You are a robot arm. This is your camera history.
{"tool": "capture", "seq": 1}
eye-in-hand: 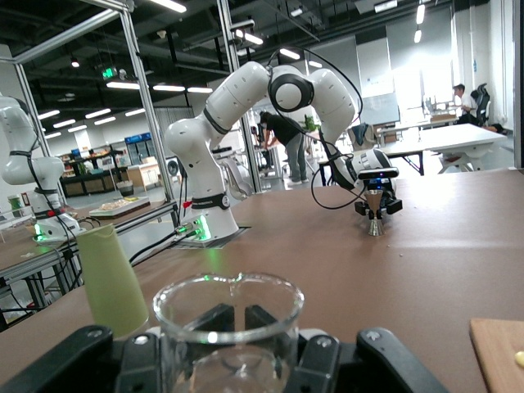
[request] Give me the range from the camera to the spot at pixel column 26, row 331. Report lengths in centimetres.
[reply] 66.7 centimeters
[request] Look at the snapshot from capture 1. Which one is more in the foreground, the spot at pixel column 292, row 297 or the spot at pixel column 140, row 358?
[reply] The spot at pixel column 140, row 358
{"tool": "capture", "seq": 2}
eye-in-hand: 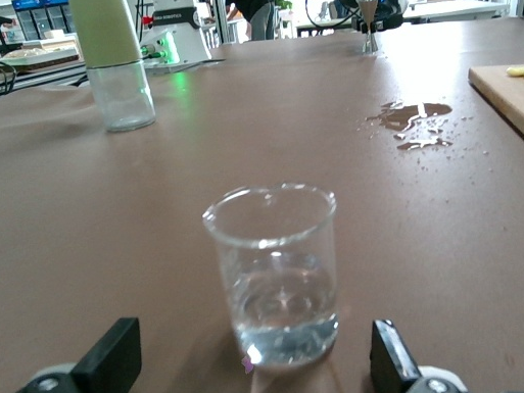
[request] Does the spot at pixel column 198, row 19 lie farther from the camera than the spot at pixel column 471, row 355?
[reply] Yes
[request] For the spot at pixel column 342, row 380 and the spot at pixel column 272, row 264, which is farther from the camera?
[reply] The spot at pixel column 272, row 264
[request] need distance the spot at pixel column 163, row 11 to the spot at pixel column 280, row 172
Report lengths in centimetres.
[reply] 86.6 centimeters
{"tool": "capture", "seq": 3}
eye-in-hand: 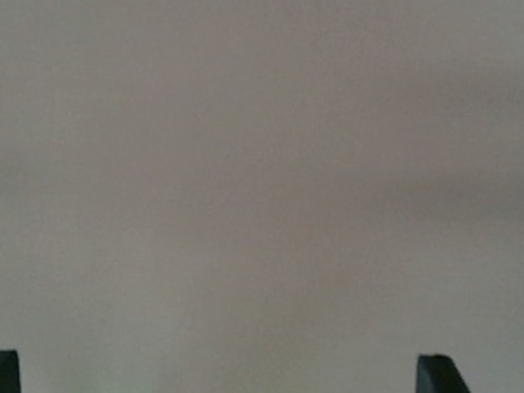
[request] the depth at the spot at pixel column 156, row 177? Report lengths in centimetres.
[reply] 59.5 centimeters
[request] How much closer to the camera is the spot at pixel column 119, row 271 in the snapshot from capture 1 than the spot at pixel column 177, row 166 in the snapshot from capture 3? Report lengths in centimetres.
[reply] 15.2 centimeters
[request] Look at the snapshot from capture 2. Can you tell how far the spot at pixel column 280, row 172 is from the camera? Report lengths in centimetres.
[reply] 33.3 centimeters
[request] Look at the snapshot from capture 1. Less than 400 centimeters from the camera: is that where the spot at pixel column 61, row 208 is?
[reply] Yes
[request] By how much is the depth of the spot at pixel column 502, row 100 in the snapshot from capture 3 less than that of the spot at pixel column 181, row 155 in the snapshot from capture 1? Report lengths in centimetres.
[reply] 38.0 centimeters
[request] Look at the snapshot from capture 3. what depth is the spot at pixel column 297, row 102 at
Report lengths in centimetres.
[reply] 56.4 centimeters
